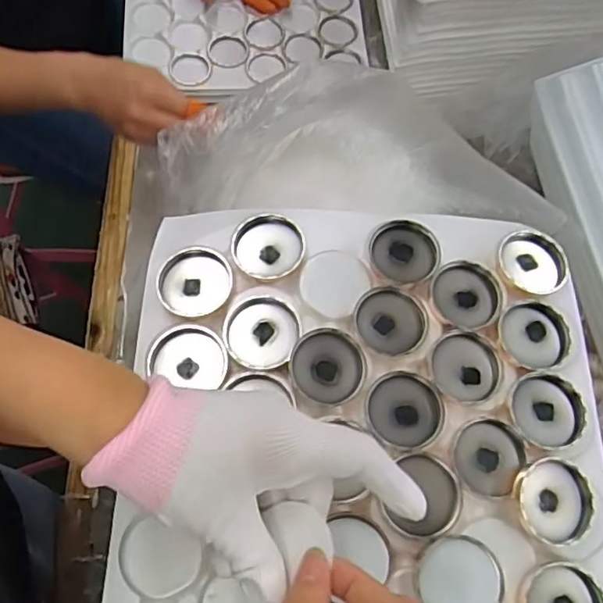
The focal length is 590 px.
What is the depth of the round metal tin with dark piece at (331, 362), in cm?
36.9
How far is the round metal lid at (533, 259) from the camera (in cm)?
41.3
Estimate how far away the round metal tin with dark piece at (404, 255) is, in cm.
40.4
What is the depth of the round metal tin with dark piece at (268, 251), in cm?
40.3
